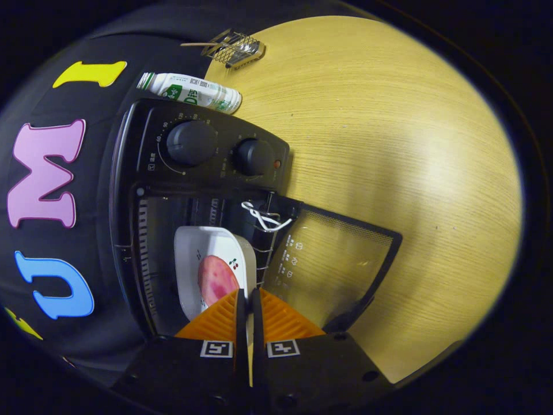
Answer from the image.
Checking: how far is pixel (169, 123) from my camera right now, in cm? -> 10.7 centimetres
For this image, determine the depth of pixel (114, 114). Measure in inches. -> 13.9 inches
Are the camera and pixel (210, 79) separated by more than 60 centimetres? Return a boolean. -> false
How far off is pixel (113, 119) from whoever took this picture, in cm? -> 35.7 centimetres
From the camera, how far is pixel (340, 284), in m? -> 0.204 metres
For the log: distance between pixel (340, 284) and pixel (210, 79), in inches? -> 23.2 inches
